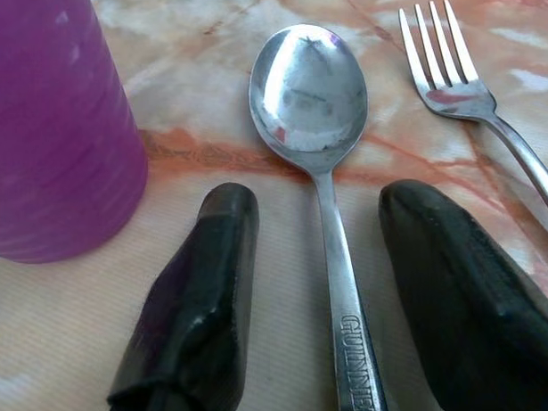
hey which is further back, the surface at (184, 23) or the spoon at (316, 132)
surface at (184, 23)

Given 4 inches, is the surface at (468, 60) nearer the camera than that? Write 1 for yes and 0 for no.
0

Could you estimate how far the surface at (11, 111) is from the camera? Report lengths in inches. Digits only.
2.4

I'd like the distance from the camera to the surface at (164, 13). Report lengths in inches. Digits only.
6.8

